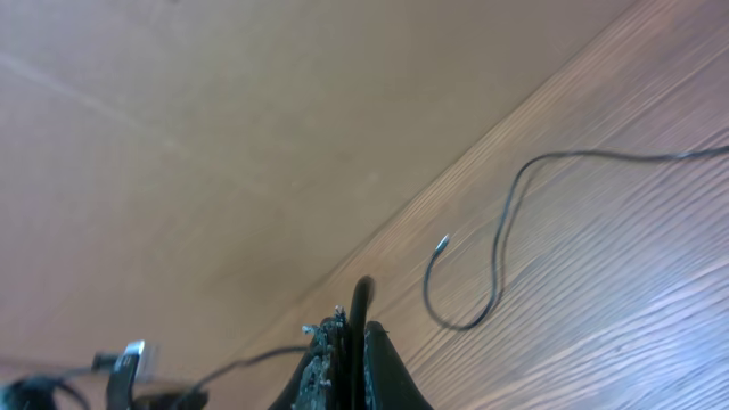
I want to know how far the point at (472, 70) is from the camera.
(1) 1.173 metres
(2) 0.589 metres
2
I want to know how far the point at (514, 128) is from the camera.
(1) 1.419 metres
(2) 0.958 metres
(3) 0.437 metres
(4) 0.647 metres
4
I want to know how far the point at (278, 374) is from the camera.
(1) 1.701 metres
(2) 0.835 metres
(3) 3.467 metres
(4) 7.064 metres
2
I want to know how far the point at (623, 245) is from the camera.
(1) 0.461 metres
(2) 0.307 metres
1
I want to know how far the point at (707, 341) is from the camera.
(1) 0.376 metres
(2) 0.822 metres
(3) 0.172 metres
1
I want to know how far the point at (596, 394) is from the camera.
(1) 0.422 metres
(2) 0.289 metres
1
